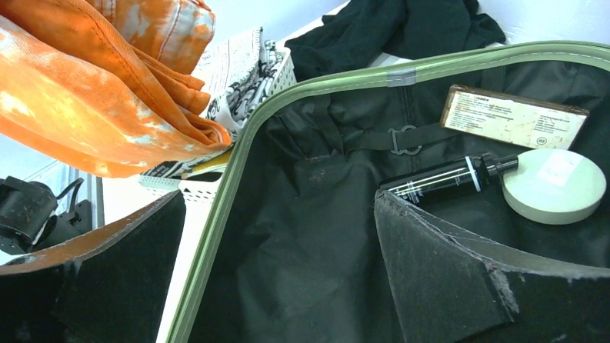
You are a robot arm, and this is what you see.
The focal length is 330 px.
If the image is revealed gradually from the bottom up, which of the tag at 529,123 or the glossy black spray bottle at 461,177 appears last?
the tag
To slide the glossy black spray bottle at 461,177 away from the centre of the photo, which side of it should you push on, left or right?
left
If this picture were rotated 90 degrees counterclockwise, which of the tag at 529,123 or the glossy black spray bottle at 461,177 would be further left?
the tag
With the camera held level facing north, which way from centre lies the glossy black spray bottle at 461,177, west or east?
east
